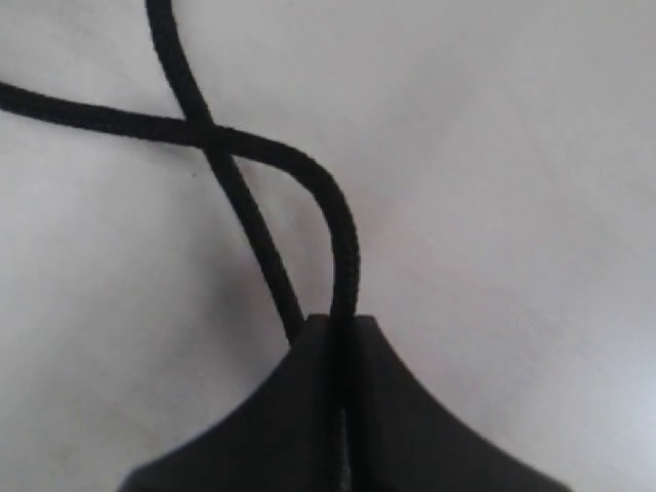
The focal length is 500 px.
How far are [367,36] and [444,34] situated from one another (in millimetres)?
26

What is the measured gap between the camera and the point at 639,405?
197mm

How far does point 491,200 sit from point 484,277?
0.026 meters

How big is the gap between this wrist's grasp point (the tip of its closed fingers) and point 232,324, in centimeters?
4.0

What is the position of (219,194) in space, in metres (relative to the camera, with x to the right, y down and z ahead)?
(-0.031, -0.009, 0.144)

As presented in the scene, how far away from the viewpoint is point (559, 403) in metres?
0.185

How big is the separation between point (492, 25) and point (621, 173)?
0.073 m

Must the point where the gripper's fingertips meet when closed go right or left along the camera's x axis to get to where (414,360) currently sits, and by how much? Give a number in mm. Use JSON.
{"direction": "right", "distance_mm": 27}

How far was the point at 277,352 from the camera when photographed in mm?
152

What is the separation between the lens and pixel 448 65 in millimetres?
163

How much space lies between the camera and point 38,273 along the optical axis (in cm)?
13.2

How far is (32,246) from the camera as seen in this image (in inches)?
5.16

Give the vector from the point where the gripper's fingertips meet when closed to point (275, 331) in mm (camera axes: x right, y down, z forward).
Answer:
(-17, -2, 31)

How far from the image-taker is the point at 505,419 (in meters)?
0.179

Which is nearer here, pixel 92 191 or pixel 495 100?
pixel 92 191

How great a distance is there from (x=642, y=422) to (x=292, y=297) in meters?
0.152

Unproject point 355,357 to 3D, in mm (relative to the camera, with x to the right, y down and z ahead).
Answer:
(5, 25, 96)

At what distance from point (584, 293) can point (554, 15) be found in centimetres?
9.8

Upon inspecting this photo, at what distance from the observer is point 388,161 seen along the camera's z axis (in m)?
0.159

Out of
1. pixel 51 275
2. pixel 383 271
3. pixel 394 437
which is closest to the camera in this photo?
pixel 394 437

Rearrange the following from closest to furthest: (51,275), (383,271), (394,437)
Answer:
(394,437) → (51,275) → (383,271)

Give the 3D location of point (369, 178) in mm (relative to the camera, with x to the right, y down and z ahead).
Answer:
(13, -15, 157)

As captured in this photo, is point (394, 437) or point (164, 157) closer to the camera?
point (394, 437)

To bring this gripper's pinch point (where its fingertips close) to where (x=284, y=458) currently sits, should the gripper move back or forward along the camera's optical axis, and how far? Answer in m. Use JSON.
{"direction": "back", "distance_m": 0.060}

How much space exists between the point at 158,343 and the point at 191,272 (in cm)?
2.2

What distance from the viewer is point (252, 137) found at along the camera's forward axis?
4.80 inches

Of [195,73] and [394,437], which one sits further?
[195,73]
